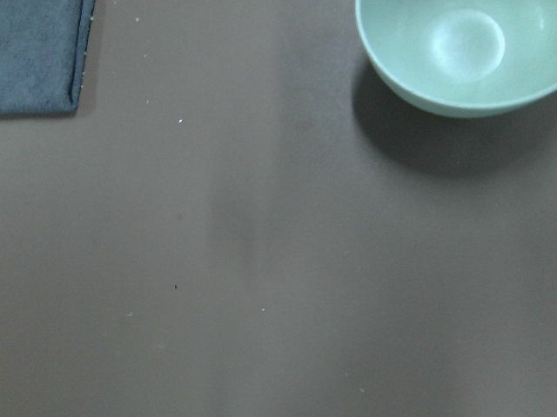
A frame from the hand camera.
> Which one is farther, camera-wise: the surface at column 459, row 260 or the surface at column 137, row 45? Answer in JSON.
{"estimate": "surface at column 137, row 45"}
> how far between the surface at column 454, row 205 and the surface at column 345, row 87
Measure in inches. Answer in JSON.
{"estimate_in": 4.3}
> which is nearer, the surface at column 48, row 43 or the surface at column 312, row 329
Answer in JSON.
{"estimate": "surface at column 312, row 329"}
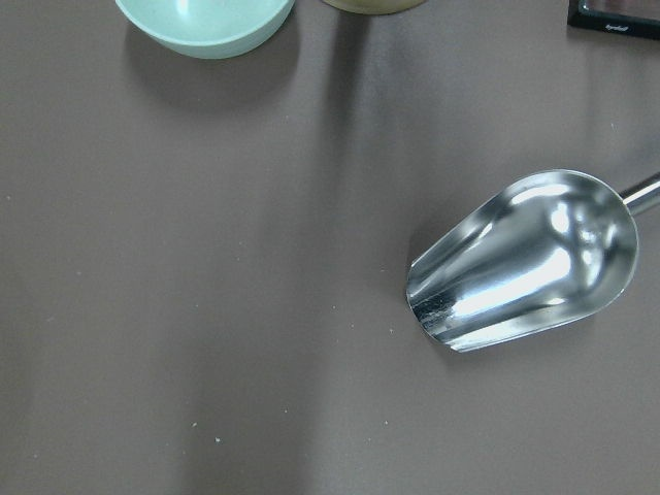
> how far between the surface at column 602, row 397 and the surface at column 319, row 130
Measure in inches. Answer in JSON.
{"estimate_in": 10.9}
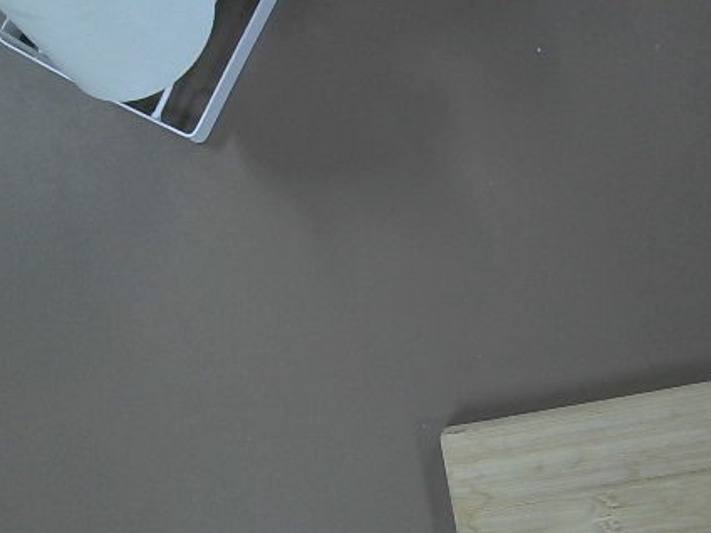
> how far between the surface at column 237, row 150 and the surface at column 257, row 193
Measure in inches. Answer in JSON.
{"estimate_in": 1.1}
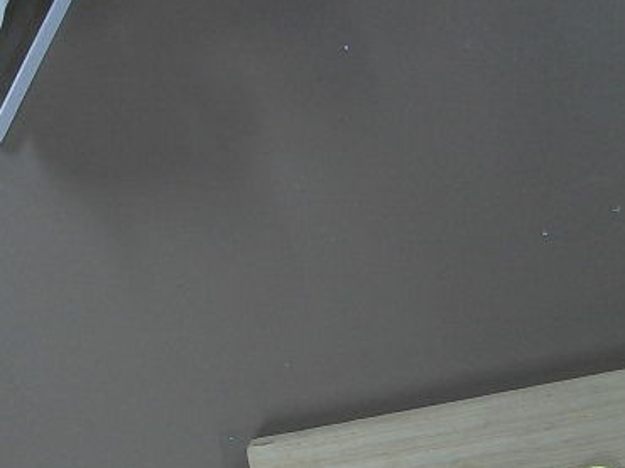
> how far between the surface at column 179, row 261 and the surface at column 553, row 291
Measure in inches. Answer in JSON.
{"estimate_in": 7.2}
